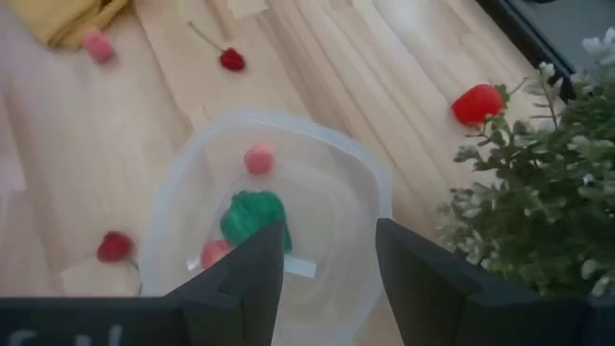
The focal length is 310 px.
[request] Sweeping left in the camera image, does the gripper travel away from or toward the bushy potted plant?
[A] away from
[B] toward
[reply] [A] away from
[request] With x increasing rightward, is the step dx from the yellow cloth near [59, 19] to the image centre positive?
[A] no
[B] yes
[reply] [B] yes
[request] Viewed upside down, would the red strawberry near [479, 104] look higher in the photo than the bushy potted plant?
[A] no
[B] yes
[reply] [A] no
